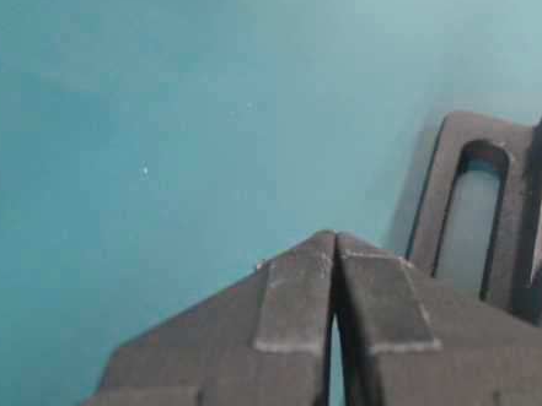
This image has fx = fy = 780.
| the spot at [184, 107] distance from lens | 28.7 cm. |
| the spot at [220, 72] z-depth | 29.9 cm. |
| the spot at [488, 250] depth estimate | 25.9 cm. |
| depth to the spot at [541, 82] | 30.7 cm. |
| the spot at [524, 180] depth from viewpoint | 27.1 cm. |
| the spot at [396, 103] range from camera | 29.5 cm. |
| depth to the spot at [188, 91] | 29.2 cm. |
